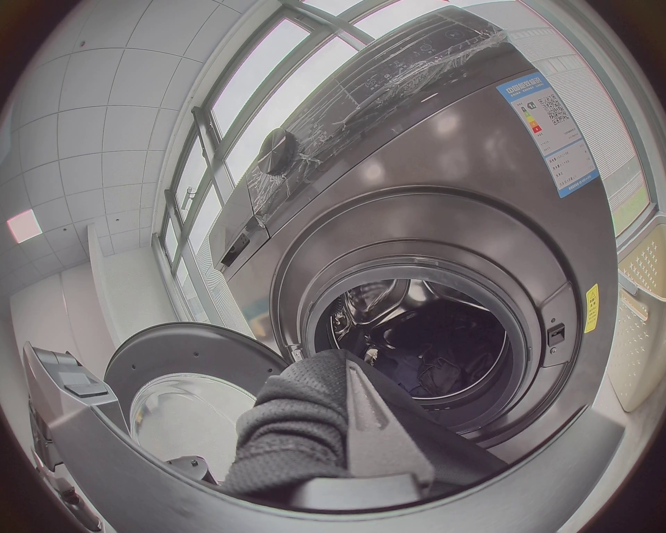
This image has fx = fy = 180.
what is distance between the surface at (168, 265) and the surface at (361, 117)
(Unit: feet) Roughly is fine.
I'd say 14 ft.
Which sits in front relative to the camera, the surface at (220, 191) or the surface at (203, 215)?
The nearer one is the surface at (220, 191).
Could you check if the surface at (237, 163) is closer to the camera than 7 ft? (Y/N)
Y
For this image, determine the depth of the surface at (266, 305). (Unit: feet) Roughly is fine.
Looks like 1 ft.
